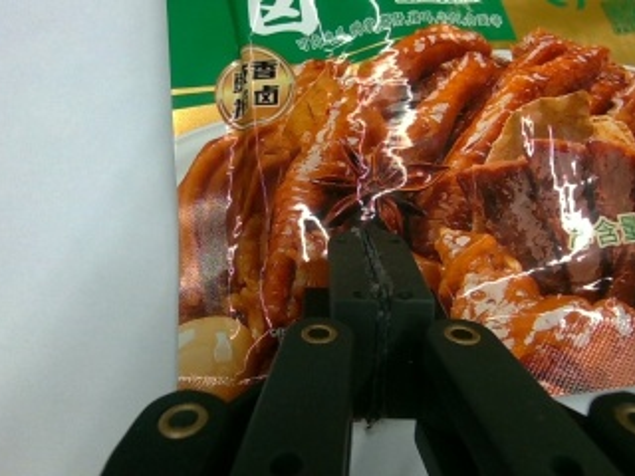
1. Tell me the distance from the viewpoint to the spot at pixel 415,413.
About 0.077 metres.
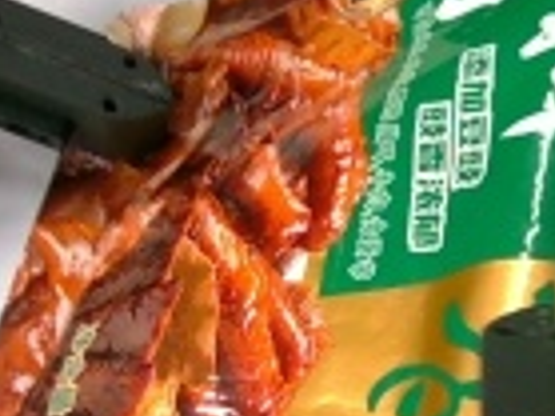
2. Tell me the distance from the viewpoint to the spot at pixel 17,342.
About 0.205 metres.
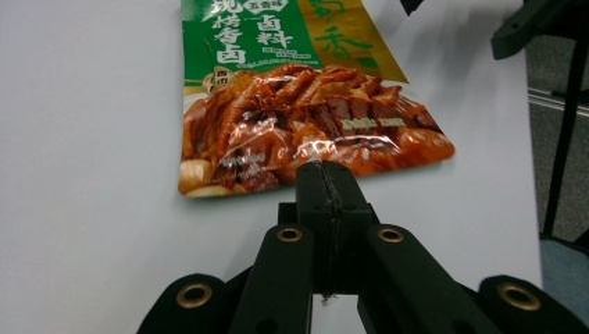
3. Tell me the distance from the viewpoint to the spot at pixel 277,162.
About 0.178 metres.
